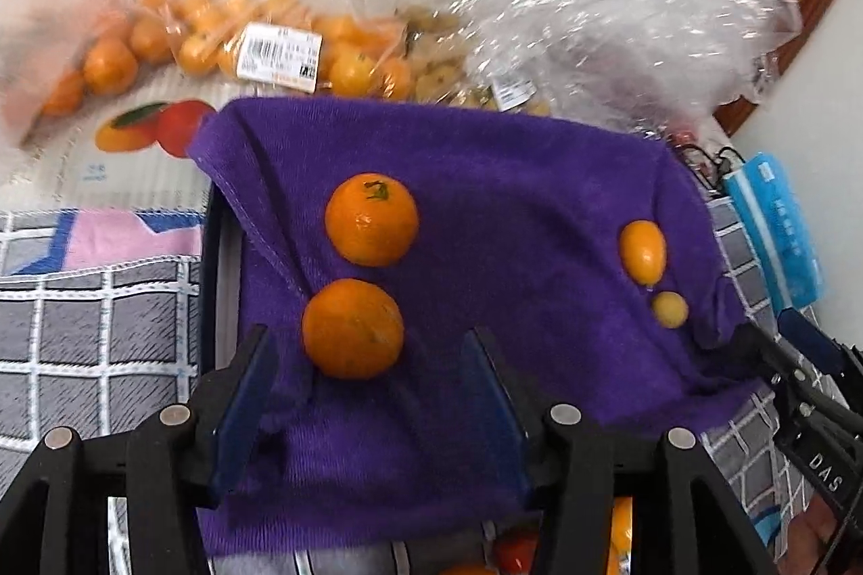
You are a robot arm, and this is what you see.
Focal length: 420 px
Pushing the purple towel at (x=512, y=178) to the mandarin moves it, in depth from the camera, closer
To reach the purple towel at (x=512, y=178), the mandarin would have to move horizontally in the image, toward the right.
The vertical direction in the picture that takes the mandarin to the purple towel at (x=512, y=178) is up.
